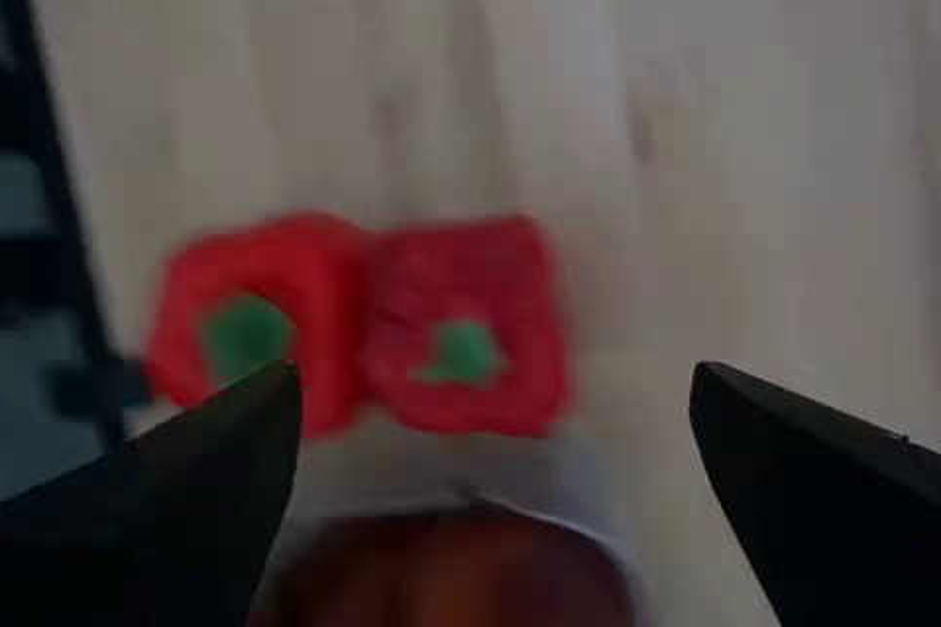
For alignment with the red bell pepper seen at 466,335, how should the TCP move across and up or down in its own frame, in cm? left by 0.4 centimetres, down by 2.1 centimetres
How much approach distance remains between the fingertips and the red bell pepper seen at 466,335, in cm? 6.3 centimetres
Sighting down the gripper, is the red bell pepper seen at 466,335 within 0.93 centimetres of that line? no
